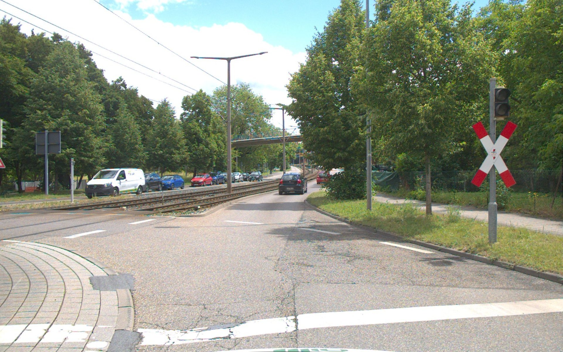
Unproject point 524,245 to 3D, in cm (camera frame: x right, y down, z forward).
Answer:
(436, 126, 865)

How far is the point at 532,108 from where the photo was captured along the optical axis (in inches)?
799

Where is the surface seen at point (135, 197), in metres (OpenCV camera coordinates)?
(-9.81, 1.50, 30.92)

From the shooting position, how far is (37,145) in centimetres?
3160

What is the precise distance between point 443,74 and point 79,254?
33.0 ft

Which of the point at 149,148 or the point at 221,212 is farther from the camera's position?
the point at 149,148

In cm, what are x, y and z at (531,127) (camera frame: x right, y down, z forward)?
(950, -168, 1834)

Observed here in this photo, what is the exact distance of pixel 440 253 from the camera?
365 inches

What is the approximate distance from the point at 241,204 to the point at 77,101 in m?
19.6

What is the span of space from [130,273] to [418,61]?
999 cm

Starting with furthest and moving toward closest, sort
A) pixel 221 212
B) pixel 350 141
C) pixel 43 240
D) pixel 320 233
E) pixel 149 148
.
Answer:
pixel 149 148 > pixel 350 141 > pixel 221 212 > pixel 320 233 > pixel 43 240

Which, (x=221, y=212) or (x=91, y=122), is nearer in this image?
(x=221, y=212)

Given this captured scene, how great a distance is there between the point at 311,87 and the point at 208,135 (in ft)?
155

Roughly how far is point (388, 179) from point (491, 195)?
12087 mm

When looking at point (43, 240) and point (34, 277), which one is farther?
point (43, 240)

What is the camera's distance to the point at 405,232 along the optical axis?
37.9 ft

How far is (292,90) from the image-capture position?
21.4 meters

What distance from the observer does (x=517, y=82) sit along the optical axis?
23659mm

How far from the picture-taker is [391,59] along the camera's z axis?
1269cm

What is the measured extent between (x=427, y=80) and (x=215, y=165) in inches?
2289

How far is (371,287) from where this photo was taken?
6.52 m

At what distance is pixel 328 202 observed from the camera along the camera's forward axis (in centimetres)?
2075

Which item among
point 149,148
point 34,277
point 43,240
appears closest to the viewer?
point 34,277
